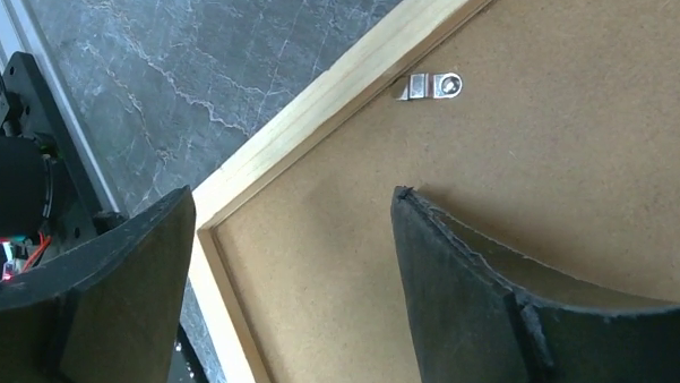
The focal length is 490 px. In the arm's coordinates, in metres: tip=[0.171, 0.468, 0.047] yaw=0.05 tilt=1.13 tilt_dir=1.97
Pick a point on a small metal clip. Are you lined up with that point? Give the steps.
Small metal clip: pixel (428, 85)
Where the gripper would land if it went straight down: (337, 199)
Gap right in the image ≈ 0.036 m
Gap up in the image ≈ 0.034 m
Image right, in the arm's axes = (cos(yaw), sin(yaw)) = (cos(0.05), sin(0.05)) = (0.999, 0.050)
Image up, in the arm's axes = (-sin(yaw), cos(yaw)) = (-0.050, 0.999)
Move = gap right × image right + gap up × image up = 0.036 × (0.999, 0.050) + 0.034 × (-0.050, 0.999) = (0.034, 0.036) m
New position = tip + move = (0.171, 0.468) + (0.034, 0.036) = (0.205, 0.504) m
Length of the move = √(0.034² + 0.036²) = 0.050 m
Lined up (within 0.02 m)? 0.050 ≥ 0.02, so no
